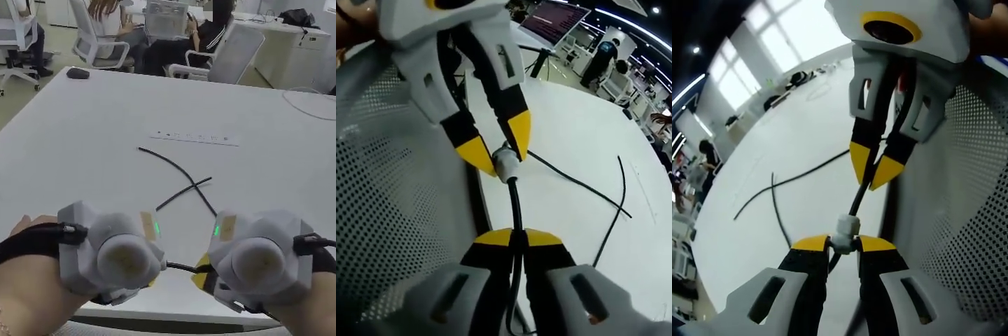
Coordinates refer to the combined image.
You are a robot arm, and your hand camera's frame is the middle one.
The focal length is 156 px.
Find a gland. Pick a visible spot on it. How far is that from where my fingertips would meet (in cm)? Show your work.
Where the fingertips would meet: pixel (525, 232), depth ≈ 12.5 cm
Gland: pixel (504, 162), depth ≈ 12.3 cm
Ahead = object depth − fingertip depth = 12.3 − 12.5 = -0.2 cm
Right of the fingertips ≈ -1.6 cm
Down from the fingertips ≈ -6.1 cm
Total distance = √(ahead² + right² + down²) = √((-0.2)² + (-1.6)² + (-6.1)²) = 6.3 cm
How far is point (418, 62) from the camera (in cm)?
6.5
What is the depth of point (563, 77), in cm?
300.6
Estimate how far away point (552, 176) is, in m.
0.330
